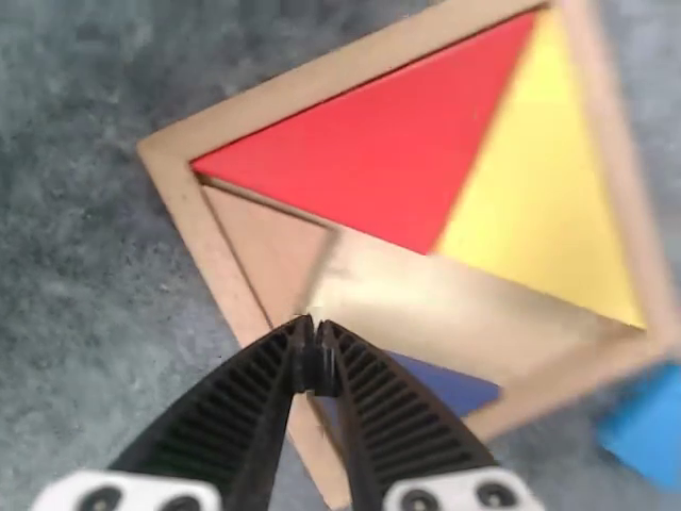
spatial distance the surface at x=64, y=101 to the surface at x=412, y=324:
0.112 m.
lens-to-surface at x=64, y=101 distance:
0.122 m.
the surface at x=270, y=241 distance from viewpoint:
0.133 m.
